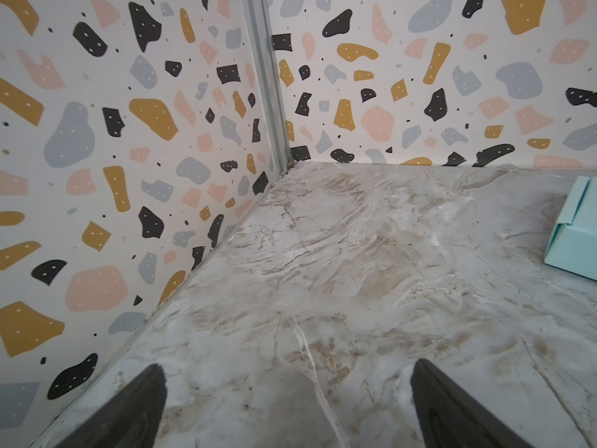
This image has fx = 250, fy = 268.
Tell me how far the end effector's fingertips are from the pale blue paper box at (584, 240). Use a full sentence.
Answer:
The distance separating the pale blue paper box from the fingertips is 27.9 cm.
